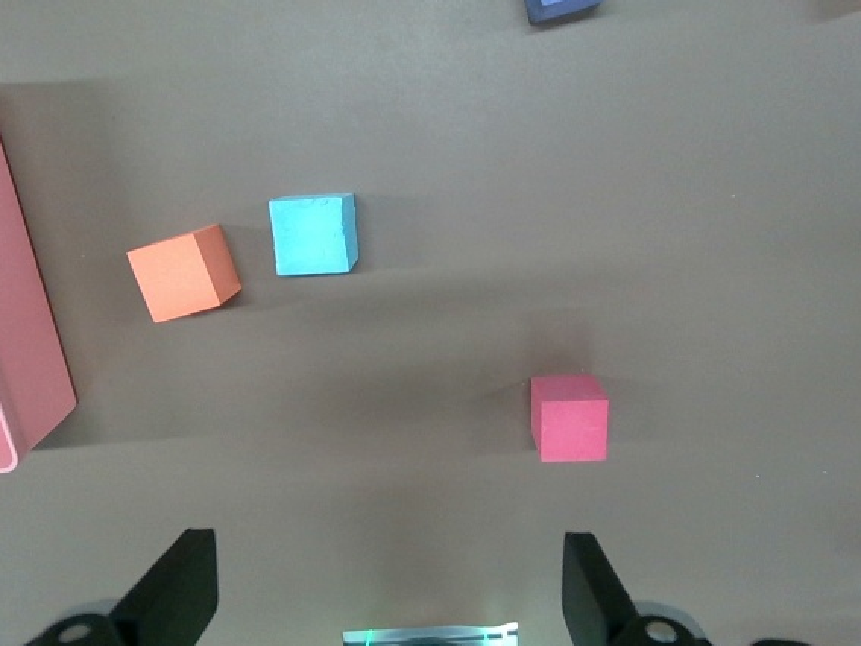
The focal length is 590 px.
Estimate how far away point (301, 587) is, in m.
0.638
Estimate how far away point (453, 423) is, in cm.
58.0
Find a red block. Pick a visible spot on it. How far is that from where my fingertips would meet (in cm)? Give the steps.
Where the fingertips would meet: at (393, 545), depth ~ 16.4 cm
Red block: at (570, 418), depth ~ 51.6 cm
Forward = object depth - fingertip depth = 51.6 - 16.4 = 35.2 cm
Right of the fingertips ~ 13.3 cm
Down from the fingertips ~ 2.2 cm
Straight-line distance = sqrt(forward**2 + right**2 + down**2) = sqrt(35.2**2 + 13.3**2 + 2.2**2) = 37.7 cm
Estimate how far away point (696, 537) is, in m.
0.615
